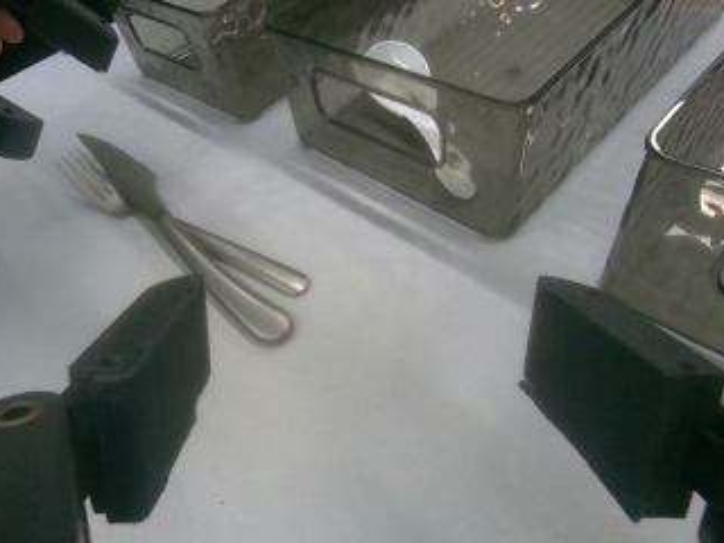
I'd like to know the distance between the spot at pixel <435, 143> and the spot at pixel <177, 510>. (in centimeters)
I'd say 21.2 cm.
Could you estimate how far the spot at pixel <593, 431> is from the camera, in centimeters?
Approximately 8.6 cm.
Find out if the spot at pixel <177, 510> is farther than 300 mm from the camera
No.
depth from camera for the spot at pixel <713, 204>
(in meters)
About 0.156 m from the camera.
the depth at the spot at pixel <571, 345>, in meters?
Its depth is about 0.091 m.
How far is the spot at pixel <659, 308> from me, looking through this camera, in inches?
It's roughly 7.8 in from the lens.
